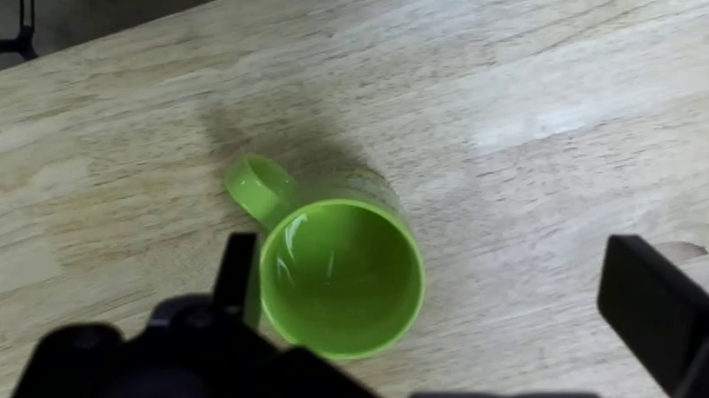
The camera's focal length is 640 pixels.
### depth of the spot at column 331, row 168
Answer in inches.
approx. 15.9 inches

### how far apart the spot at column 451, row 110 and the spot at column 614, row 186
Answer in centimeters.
approx. 11.3 centimeters

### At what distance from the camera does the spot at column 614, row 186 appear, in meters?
approx. 0.410 meters

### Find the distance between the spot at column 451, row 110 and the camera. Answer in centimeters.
approx. 39.7 centimeters

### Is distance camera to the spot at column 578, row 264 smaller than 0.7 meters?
yes

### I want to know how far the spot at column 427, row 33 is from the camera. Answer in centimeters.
approx. 38.5 centimeters

